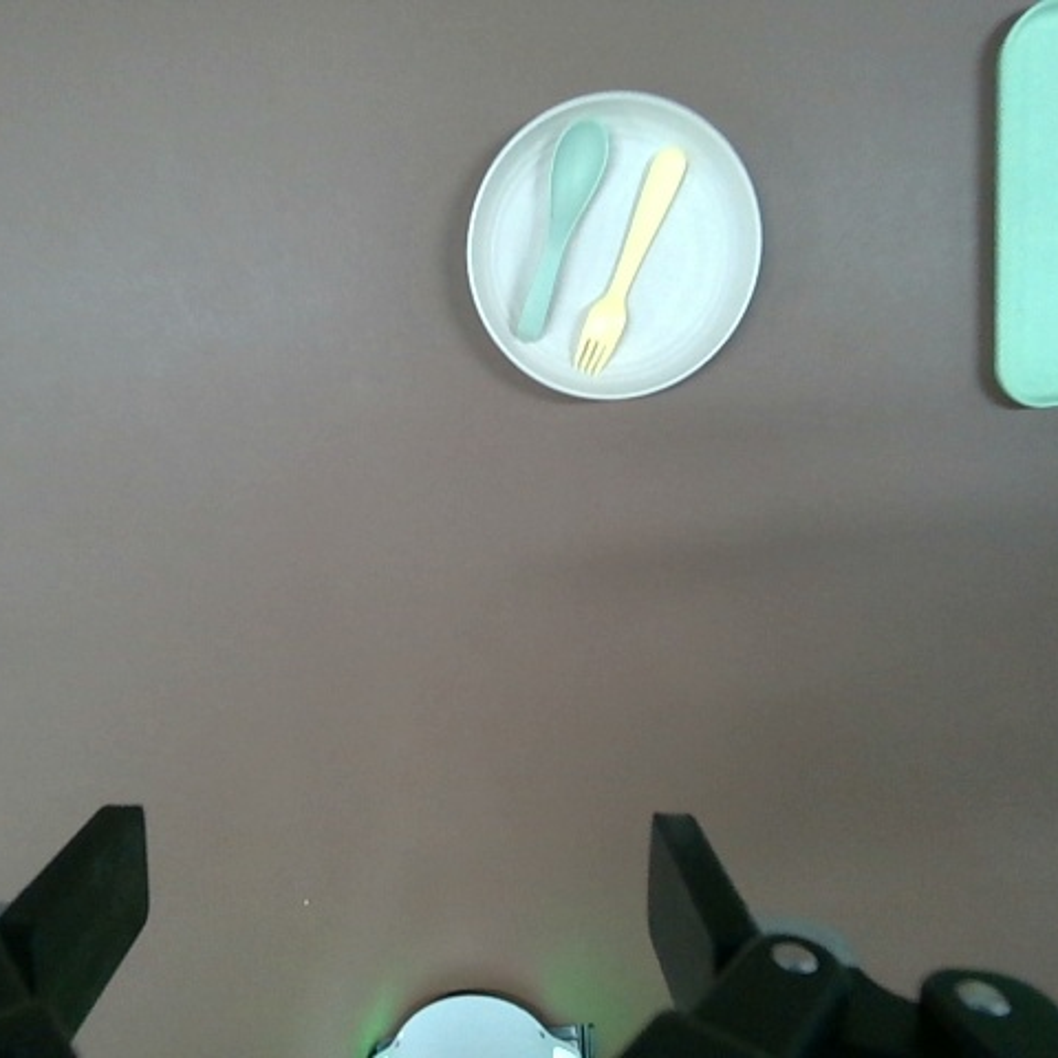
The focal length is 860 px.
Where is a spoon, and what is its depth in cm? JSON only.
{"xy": [578, 173], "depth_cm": 57.3}
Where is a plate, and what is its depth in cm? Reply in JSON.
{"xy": [715, 219], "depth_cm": 59.1}
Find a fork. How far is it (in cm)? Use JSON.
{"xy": [629, 261], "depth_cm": 59.5}
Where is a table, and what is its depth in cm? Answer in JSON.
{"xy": [393, 849], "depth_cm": 70.0}
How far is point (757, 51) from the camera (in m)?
0.571
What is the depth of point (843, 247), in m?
0.596
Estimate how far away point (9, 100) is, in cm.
58.4
